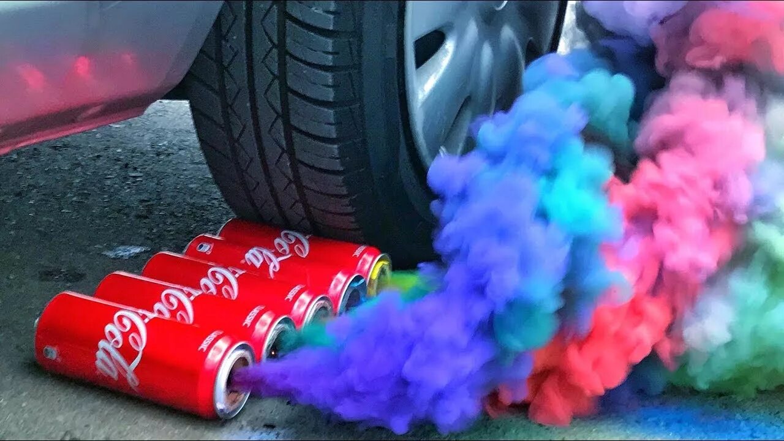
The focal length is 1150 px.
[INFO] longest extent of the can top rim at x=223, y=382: 0.05 metres.
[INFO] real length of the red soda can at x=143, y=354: 0.15 metres.
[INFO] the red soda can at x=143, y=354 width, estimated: 0.05 metres.
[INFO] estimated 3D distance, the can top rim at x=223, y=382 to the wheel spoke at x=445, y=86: 0.32 metres.
